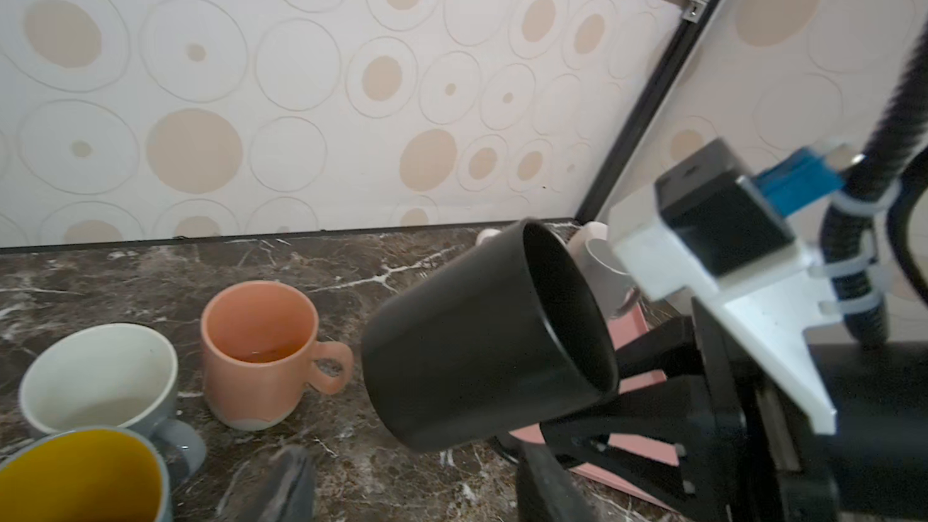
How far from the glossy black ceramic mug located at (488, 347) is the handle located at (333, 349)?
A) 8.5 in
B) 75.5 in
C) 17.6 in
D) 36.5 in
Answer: A)
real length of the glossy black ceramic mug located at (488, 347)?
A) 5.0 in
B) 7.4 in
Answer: A)
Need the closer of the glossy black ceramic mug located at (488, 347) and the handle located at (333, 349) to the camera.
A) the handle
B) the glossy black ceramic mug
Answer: B)
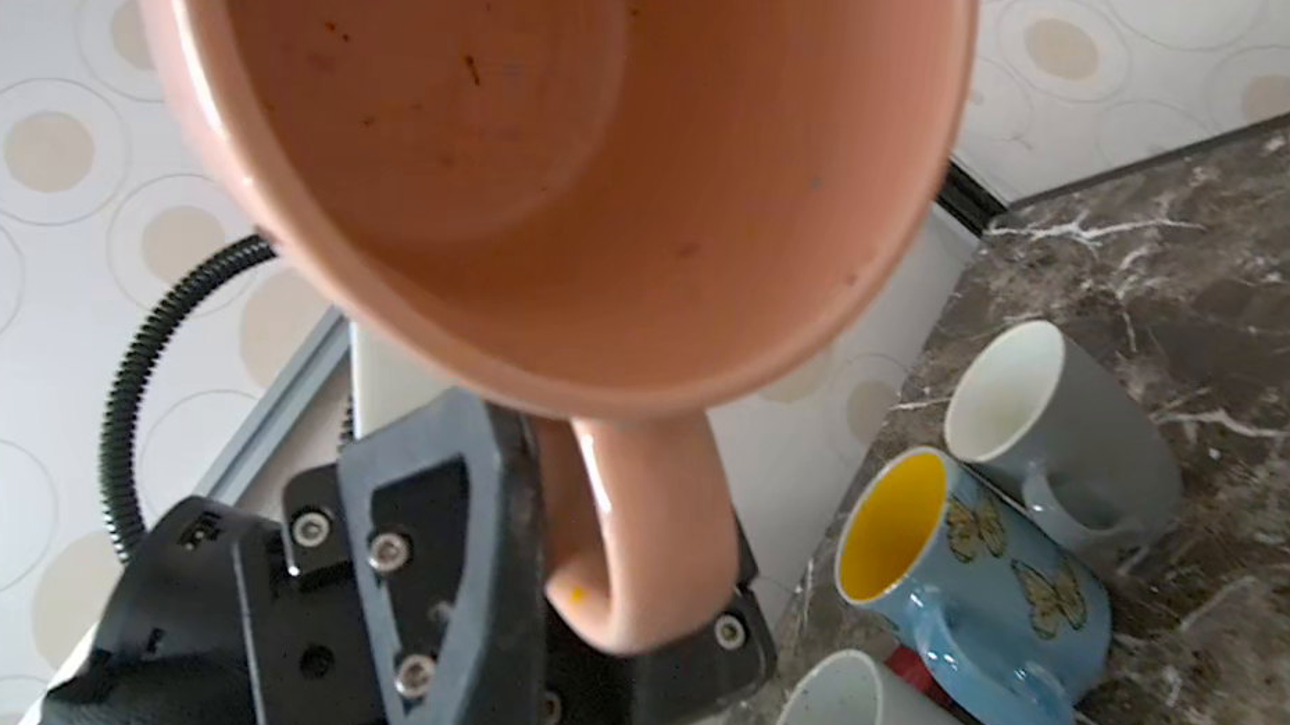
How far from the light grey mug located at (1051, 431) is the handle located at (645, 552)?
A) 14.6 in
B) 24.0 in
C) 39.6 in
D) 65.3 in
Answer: A)
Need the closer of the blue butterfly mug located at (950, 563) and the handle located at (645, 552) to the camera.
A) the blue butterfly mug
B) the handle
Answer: B)
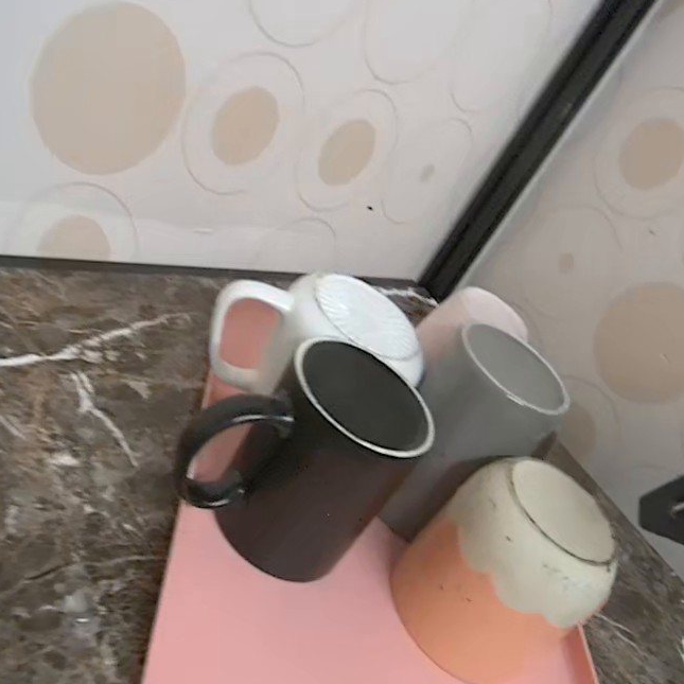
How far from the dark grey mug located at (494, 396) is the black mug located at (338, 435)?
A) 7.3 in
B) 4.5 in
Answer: B)
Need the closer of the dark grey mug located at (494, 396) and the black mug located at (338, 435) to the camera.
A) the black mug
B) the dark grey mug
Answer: A)
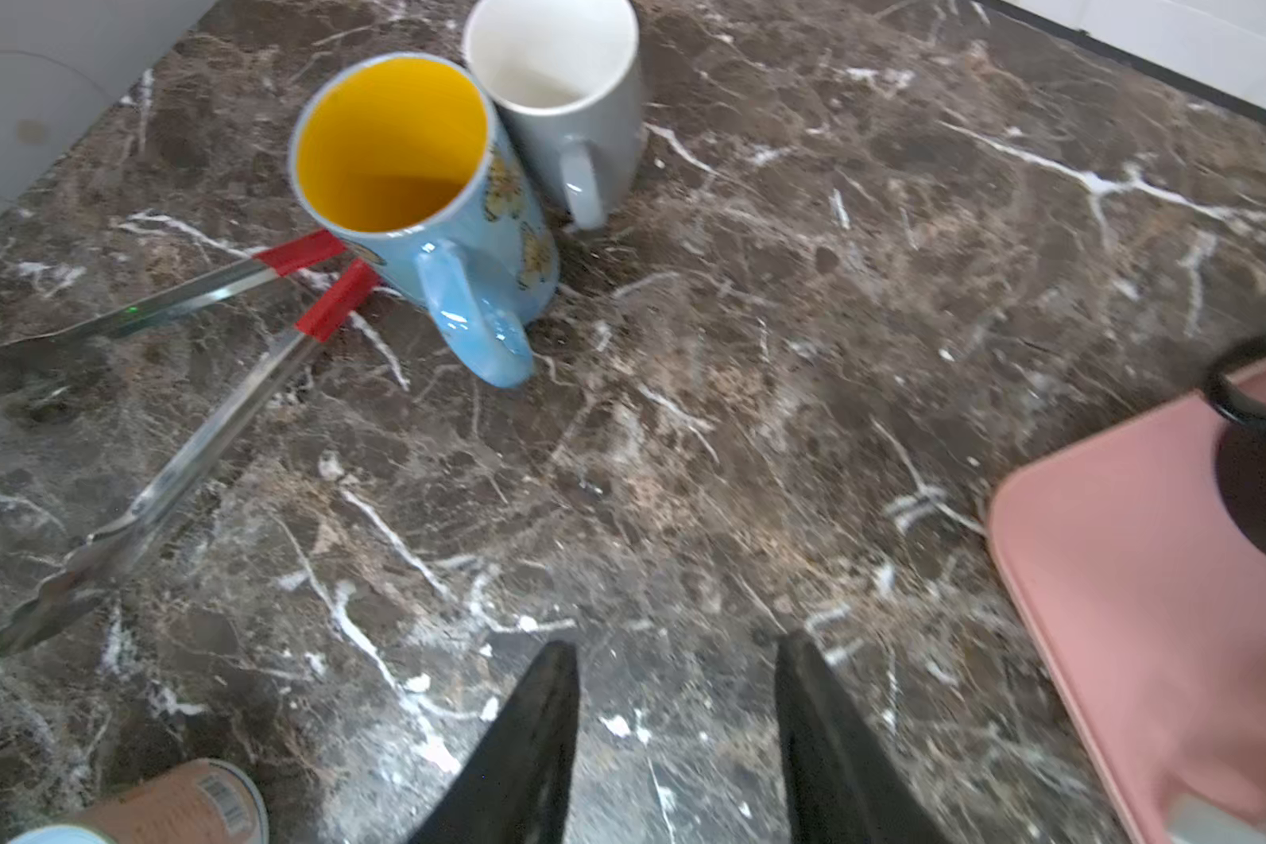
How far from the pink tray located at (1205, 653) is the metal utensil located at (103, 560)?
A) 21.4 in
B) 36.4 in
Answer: A)
